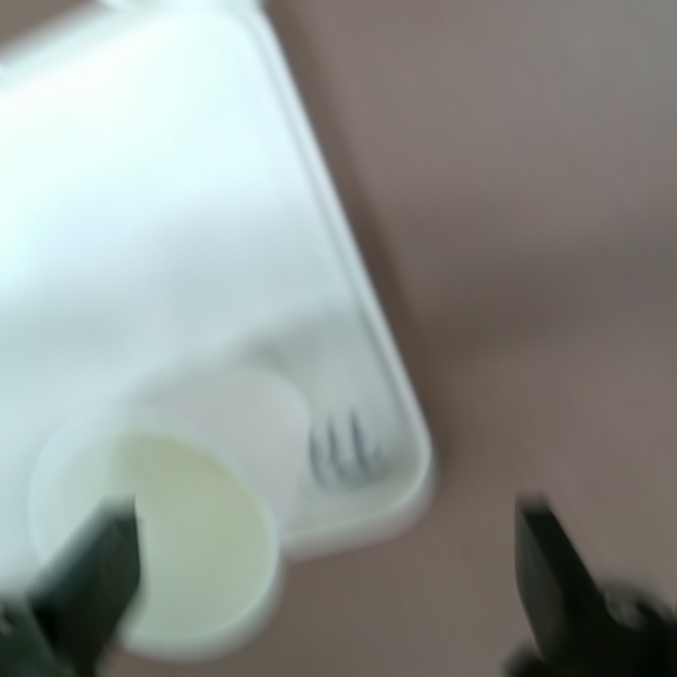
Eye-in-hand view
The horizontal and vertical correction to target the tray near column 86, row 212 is 10.1 cm to the left and 7.6 cm up.
